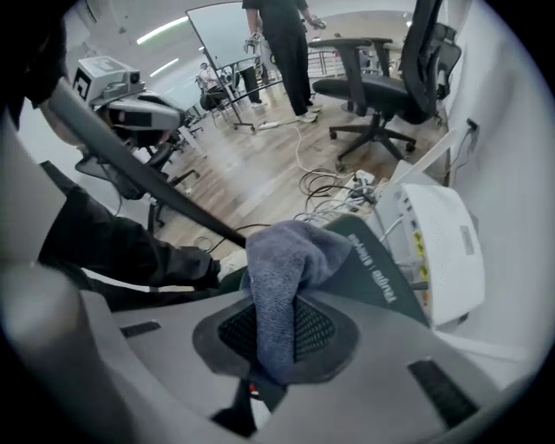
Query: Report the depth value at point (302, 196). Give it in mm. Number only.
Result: 706
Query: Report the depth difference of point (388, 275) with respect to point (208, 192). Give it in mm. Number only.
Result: -943
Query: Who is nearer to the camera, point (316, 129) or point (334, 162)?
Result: point (334, 162)
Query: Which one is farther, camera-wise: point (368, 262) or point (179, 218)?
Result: point (179, 218)
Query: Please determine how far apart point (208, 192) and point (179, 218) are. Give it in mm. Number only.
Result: 368
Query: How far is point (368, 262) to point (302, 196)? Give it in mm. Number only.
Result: 634
